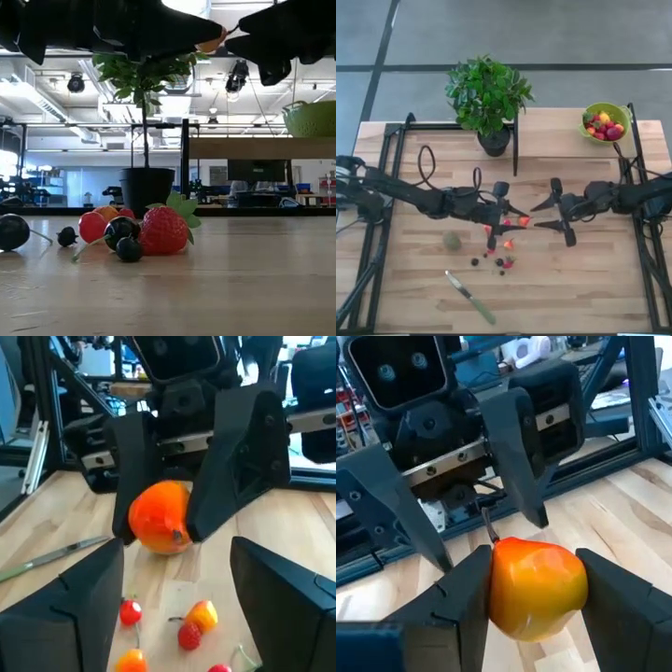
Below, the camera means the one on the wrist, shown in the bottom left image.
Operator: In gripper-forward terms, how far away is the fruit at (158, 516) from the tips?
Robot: 0.9 cm
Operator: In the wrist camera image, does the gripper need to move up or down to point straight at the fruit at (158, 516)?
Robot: up
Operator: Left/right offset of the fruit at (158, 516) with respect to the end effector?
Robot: left by 0.9 cm
